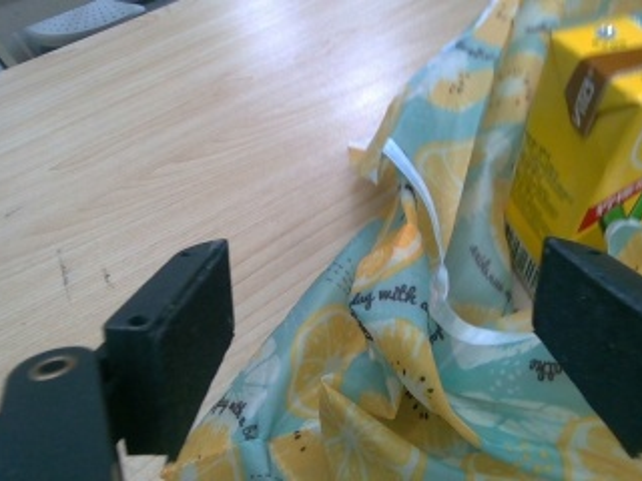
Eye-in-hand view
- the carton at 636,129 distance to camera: 113mm
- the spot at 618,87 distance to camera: 110mm
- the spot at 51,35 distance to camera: 1571mm
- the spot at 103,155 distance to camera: 306mm
